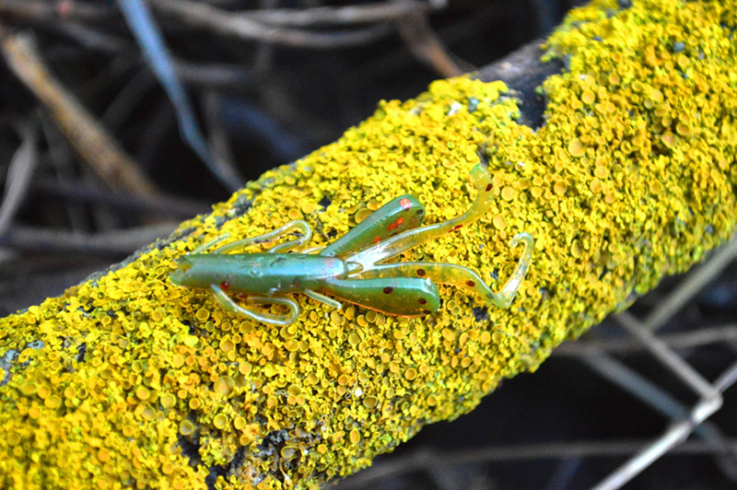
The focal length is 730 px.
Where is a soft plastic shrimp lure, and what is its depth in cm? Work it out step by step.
Location: (348, 264)
Endpoints: (171, 281), (531, 248)
Size in pixels = sqrt((531 - 171)^2 + (281 - 248)^2) = 362 px
Physical size: about 5.9 cm
Distance from the camera = focal length * physical size / size in pixels = 730 * 5.9 / 362 = 11.9 cm
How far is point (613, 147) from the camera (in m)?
0.131
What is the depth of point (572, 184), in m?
0.128
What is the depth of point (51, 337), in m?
0.110
